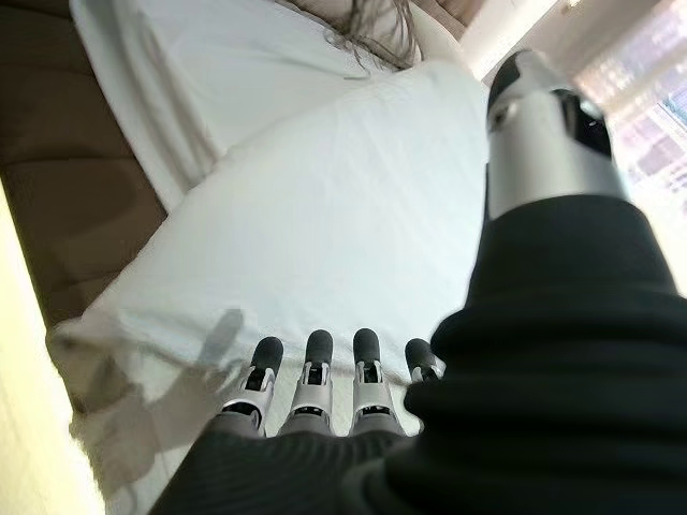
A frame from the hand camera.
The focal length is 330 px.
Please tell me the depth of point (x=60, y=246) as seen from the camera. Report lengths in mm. 405
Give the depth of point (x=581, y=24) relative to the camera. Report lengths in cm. 183.1
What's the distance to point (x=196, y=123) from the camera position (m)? 0.435
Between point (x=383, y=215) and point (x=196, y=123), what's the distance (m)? 0.279
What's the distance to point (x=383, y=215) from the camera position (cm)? 37.5
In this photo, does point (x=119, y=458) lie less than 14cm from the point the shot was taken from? No.
